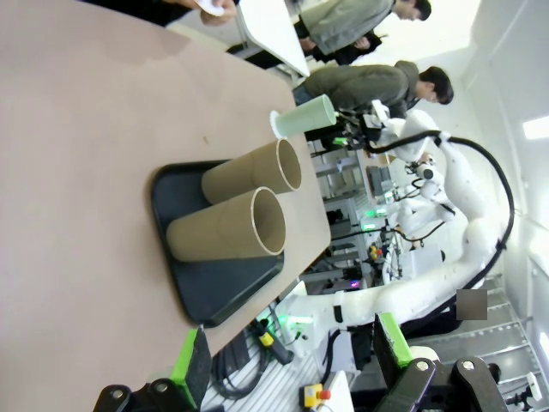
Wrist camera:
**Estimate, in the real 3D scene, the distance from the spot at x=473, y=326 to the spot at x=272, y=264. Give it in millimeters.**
3920

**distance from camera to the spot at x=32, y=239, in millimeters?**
256

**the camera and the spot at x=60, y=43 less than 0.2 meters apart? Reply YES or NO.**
NO

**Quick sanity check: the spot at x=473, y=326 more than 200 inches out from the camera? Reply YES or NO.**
NO

